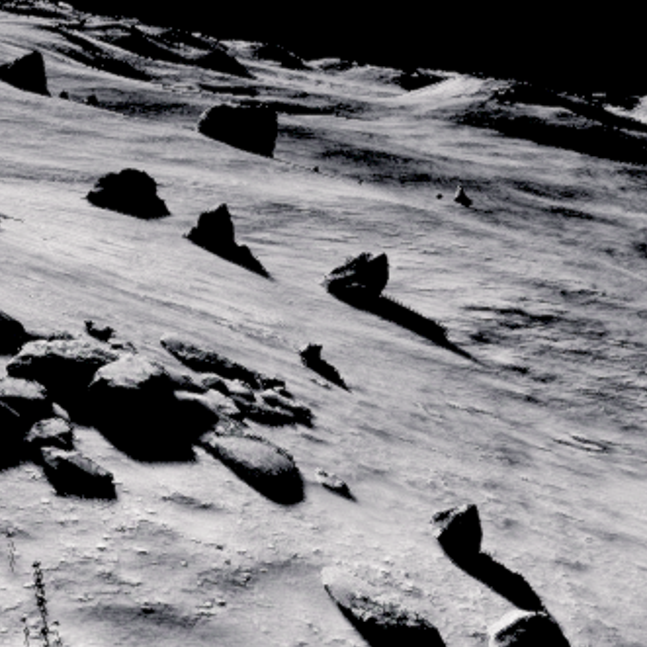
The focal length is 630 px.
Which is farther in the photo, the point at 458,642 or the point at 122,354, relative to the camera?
the point at 122,354

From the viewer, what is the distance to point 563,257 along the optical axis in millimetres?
58658

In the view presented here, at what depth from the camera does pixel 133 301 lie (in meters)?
14.9

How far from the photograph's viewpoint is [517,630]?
5.31 metres

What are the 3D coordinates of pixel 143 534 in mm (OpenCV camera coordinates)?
(-1544, 1816, 5007)

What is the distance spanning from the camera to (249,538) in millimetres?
5775

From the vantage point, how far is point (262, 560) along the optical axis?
5463 mm

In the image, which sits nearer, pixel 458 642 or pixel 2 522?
pixel 2 522

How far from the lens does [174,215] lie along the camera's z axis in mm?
40635

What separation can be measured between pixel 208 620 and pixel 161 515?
4.72ft

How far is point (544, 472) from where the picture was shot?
1430 cm

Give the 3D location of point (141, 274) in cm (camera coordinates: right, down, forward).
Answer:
(-566, -143, 1907)

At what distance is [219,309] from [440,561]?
12261mm

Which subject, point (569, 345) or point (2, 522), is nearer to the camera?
point (2, 522)

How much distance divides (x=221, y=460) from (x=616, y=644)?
493cm

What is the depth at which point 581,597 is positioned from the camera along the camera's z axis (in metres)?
8.10

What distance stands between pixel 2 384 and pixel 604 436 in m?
17.7

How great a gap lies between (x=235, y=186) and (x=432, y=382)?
136 ft

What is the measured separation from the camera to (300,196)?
56986mm

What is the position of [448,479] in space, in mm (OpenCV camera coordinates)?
(2101, 2755, 10934)

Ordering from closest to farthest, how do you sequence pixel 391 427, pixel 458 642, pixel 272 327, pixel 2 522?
1. pixel 2 522
2. pixel 458 642
3. pixel 391 427
4. pixel 272 327

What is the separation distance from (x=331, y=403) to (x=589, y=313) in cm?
2859

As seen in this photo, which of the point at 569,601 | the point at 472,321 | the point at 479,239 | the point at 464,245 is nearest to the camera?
the point at 569,601
